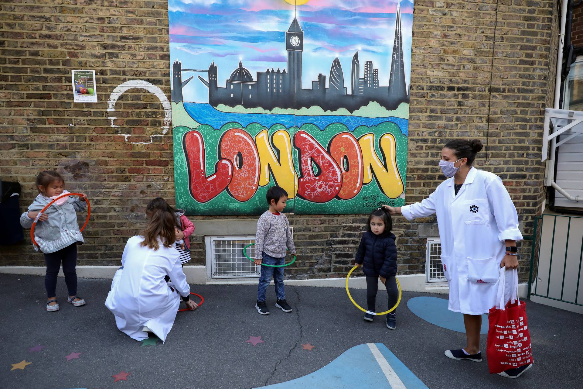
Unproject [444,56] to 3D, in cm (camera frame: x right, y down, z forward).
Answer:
(218, -197, 498)

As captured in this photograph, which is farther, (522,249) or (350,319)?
(522,249)

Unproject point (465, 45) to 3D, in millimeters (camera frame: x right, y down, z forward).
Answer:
(2495, -2138, 4996)

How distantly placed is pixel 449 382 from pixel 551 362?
1.30 meters

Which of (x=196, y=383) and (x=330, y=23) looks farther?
(x=330, y=23)

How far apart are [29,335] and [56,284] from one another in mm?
847

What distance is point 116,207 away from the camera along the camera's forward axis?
189 inches

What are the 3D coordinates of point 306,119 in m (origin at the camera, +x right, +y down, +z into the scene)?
(0.21, -1.05, 4.86)

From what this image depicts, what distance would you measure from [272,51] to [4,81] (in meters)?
3.51

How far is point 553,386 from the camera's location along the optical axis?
3.05 m

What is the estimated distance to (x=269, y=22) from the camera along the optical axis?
471 cm

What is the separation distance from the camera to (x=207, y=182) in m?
4.82

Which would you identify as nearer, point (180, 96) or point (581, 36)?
point (180, 96)

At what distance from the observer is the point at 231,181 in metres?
4.86

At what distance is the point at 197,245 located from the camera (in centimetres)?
493

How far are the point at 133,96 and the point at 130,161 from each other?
87cm

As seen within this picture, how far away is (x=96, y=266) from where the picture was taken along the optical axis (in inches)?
191

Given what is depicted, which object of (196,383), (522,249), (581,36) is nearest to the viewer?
(196,383)

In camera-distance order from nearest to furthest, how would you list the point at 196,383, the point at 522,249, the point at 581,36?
1. the point at 196,383
2. the point at 522,249
3. the point at 581,36

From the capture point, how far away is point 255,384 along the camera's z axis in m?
2.88

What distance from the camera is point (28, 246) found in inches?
189

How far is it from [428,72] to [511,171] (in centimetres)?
194

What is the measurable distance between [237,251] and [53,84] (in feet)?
10.8
